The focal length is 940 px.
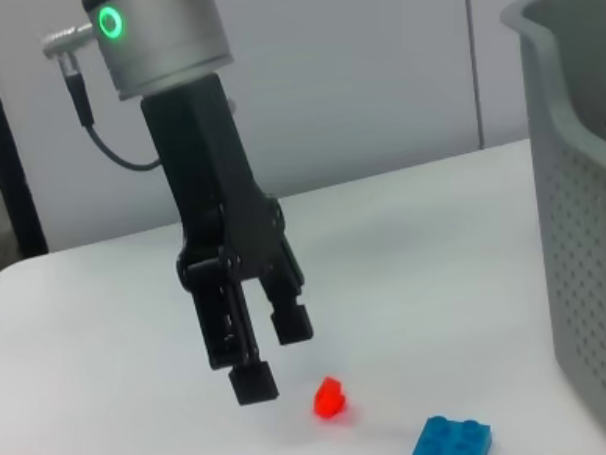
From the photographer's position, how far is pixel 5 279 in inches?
29.53

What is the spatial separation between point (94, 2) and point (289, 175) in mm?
438

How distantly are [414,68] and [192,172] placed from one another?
405 mm

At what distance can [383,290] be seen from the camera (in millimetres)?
625

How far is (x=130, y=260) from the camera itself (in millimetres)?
741

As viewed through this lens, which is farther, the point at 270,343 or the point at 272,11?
the point at 272,11

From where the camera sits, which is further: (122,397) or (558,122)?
(122,397)

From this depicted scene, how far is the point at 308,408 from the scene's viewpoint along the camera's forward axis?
20.50 inches

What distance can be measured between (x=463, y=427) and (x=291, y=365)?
12.8 cm

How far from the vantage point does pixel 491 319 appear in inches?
22.44

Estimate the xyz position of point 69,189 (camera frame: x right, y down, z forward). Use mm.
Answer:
(-202, -32, 810)

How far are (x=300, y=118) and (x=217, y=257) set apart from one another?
38.5 cm

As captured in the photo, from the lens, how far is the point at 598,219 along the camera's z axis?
392 millimetres

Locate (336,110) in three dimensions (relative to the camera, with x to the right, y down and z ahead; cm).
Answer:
(2.8, -9.9, 80.4)

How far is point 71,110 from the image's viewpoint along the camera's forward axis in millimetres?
781

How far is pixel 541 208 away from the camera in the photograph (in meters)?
0.455

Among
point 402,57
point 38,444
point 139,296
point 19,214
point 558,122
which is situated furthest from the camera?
point 19,214

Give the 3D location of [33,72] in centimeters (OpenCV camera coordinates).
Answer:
(-22.0, -12.6, 76.6)

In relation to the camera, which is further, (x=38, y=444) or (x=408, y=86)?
(x=408, y=86)

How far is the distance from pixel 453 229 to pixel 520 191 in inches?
2.87

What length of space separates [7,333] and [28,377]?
0.072 m

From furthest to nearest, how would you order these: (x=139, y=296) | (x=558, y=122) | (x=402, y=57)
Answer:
(x=402, y=57)
(x=139, y=296)
(x=558, y=122)

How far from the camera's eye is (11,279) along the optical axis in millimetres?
747
